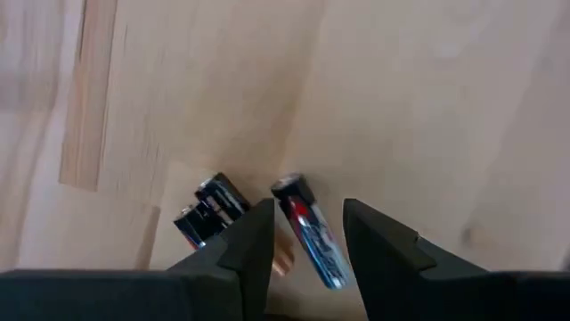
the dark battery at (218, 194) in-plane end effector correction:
Left: 3.7 centimeters / up: 0.4 centimeters
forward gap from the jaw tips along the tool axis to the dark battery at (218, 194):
0.6 centimeters
